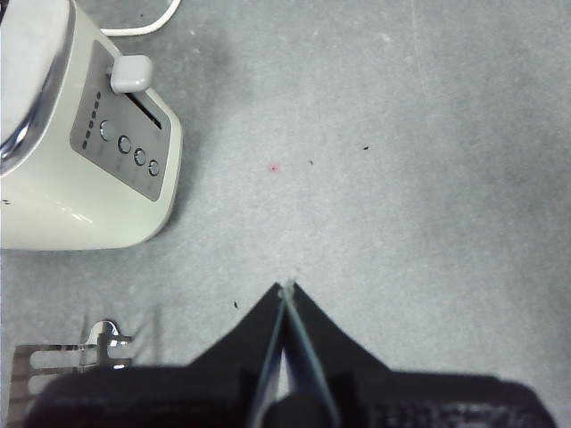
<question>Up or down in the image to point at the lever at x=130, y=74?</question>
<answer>up</answer>
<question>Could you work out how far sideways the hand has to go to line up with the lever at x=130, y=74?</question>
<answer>left: 11.0 cm</answer>
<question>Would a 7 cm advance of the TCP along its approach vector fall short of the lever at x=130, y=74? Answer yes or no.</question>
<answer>yes</answer>
